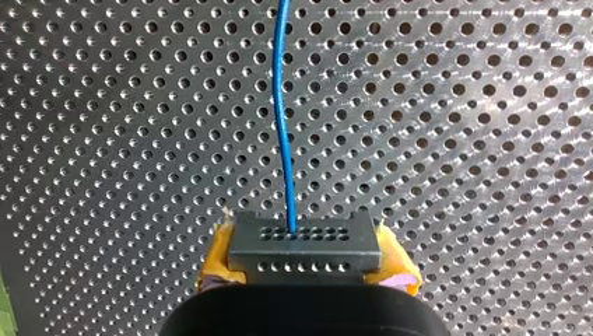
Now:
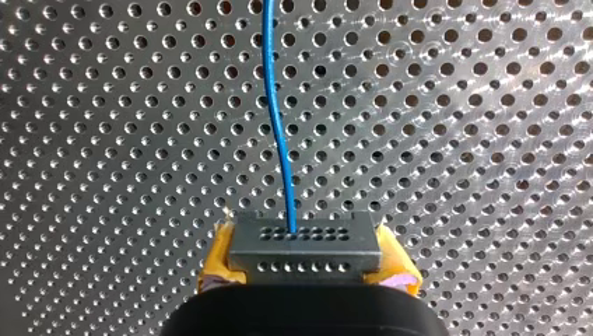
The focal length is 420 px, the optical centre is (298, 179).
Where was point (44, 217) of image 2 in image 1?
[59, 211]
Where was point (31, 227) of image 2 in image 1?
[48, 219]
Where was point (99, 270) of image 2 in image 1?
[109, 261]
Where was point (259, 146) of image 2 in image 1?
[258, 153]
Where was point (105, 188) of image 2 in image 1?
[117, 185]
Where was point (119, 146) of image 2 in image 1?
[131, 148]
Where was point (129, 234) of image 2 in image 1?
[137, 228]
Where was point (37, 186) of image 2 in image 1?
[54, 182]
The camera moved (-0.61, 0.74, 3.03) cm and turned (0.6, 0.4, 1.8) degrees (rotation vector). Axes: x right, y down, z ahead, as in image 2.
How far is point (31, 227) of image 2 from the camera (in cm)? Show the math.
Same point in image 1: (48, 219)
Lens distortion: small
With the camera's turn undone = (48, 219) rotated by (-0.6, -0.4, -1.8) degrees = (45, 232)
Parallax in x = 45 - 31 = 14 px
Pixels from centre = 45 - 298 = -253 px
Depth = (focal length * move right - pixels from centre * move ahead) / parallax = (420 * (-0.61) - (-253) * 3.03) / 14 = (-256.2 - (-766.59)) / 14 = 510.39 / 14 = 36.5 cm
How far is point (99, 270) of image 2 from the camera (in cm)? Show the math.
Same point in image 1: (109, 261)
Lens distortion: small
With the camera's turn undone = (109, 261) rotated by (-0.6, -0.4, -1.8) degrees = (108, 272)
Parallax in x = 108 - 99 = 9 px, too small to triangulate
Depth ≈ 37.6 cm
